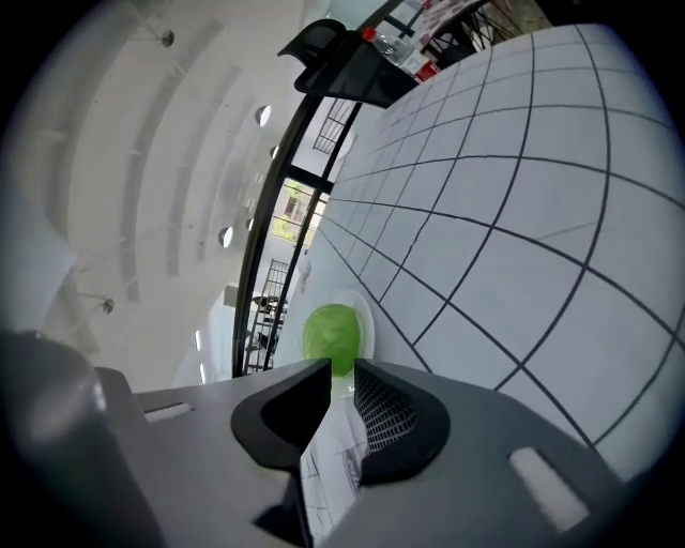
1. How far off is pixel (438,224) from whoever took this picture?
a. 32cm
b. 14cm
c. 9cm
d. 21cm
b.
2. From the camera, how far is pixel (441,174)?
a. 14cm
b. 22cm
a.
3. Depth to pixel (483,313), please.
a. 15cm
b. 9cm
b.
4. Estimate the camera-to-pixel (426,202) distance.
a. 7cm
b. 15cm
b.
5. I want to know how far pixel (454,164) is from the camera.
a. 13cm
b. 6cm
a.
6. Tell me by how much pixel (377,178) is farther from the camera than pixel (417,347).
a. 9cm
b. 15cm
b.
